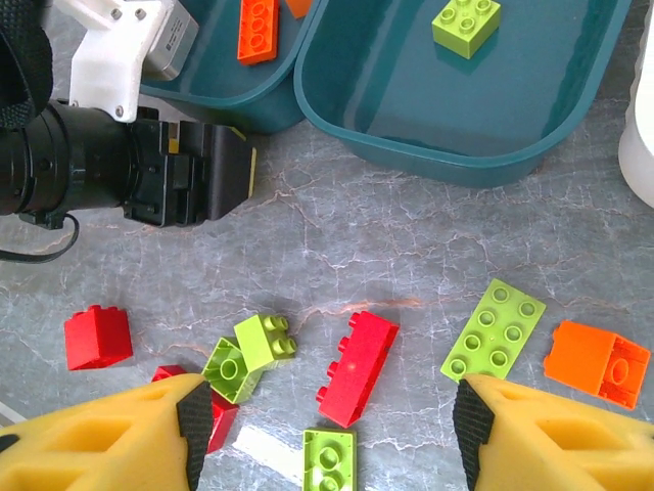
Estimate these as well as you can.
Q1. Suppose two grippers wait at opposite side edges of the image. Which one, left or right, has the shorter reach to the orange block at x=596, y=363?
A1. right

Q2. Moving the orange block at x=596, y=363 and the small red brick at x=97, y=338 only sideways so that one eclipses the other as seen from the camera, which gets eclipsed, the small red brick at x=97, y=338 or the orange block at x=596, y=363?
A2. the small red brick

Q3. Were both items moved onto the same ray from the camera without changing their distances, which would be the occluded one, the small red brick at x=97, y=338 or the orange block at x=596, y=363?
A3. the small red brick

Q4. If the orange block at x=596, y=363 were reflected across the gripper in the camera view, which side of the gripper would it end up on, right or left?
A4. left

Q5. To lose sight of the flat green brick at x=494, y=329 as quickly as possible by panning, which way should the camera go, left or right?
A5. left

Q6. To wedge a folded napkin into the gap between the small red brick at x=97, y=338 and the flat green brick at x=494, y=329, which side of the small red brick at x=97, y=338 should it go against, from the camera's view: left or right?
A6. right

